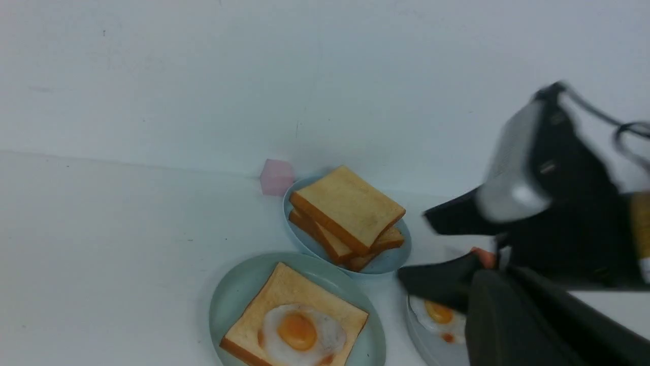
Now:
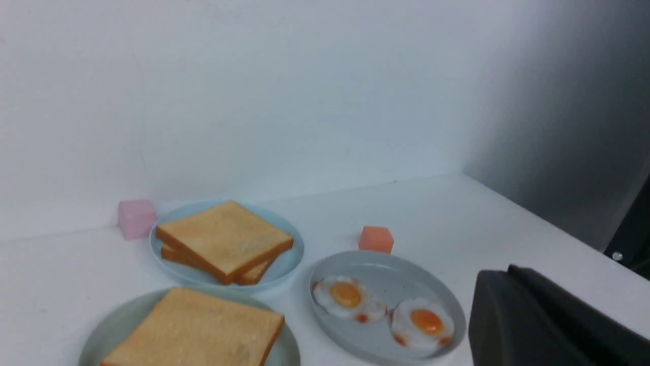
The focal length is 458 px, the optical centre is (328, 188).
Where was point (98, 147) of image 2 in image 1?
[263, 111]
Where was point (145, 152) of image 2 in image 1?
[299, 124]
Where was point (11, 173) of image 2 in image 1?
[191, 116]
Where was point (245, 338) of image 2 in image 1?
[344, 326]
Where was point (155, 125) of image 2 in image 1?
[314, 104]
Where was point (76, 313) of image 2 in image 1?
[214, 250]
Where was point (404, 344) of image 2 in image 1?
out of view
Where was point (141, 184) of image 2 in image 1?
[286, 150]
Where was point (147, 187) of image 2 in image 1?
[290, 154]
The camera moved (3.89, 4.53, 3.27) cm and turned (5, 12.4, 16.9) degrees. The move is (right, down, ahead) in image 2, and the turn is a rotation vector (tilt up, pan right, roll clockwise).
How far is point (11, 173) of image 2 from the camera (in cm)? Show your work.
In image 1: (191, 116)
Lens distortion: small
Corrected for the turn = (191, 116) rotated by (-5, -12.4, -16.9) degrees = (65, 213)
Shift in x = 65 - 11 = 54 px
Pixels from centre = 65 - 328 = -263 px
Depth = (focal length × move right - pixels from centre × move ahead) / shift = (458 × 3.89 - (-263) × 3.27) / 54 = (1781.62 - (-860.01)) / 54 = 2641.63 / 54 = 48.9 cm
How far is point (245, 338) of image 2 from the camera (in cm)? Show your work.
In image 1: (344, 326)
Lens distortion: small
Corrected for the turn = (344, 326) rotated by (-5, -12.4, -16.9) degrees = (292, 375)
Shift in x = 292 - 245 = 47 px
Pixels from centre = 292 - 328 = -36 px
Depth = (focal length × move right - pixels from centre × move ahead) / shift = (458 × 3.89 - (-36) × 3.27) / 47 = (1781.62 - (-117.72)) / 47 = 1899.34 / 47 = 40.4 cm
